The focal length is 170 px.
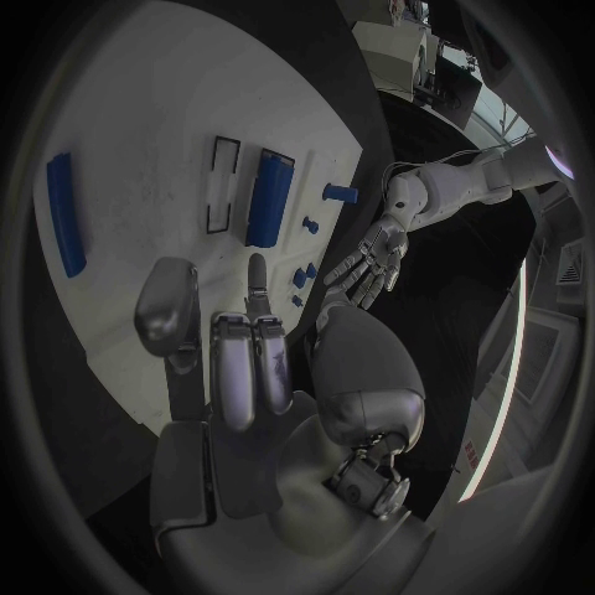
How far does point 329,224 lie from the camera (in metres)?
0.297

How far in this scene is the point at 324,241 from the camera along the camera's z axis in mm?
319

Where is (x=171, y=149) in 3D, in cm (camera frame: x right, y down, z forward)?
(-7.4, -7.2, 7.0)

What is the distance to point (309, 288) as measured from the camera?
391mm

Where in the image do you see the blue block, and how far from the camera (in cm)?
(268, 197), 12.1 cm

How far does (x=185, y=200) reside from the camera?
0.095m

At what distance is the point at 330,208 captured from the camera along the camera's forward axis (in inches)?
10.51

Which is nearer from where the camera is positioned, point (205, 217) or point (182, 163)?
point (182, 163)

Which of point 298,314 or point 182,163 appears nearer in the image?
point 182,163

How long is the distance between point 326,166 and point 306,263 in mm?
140

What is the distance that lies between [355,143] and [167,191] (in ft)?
0.925

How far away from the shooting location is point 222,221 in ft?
0.388

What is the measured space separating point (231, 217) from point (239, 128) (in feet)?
0.187

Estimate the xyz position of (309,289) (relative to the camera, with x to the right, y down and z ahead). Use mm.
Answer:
(37, -14, 394)

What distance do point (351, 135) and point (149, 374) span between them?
361 mm

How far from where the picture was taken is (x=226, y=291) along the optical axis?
17.4 centimetres

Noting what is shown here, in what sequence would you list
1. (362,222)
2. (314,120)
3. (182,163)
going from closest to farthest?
(182,163), (314,120), (362,222)

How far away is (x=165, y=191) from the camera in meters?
0.080

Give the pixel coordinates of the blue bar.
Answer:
(65, 211)
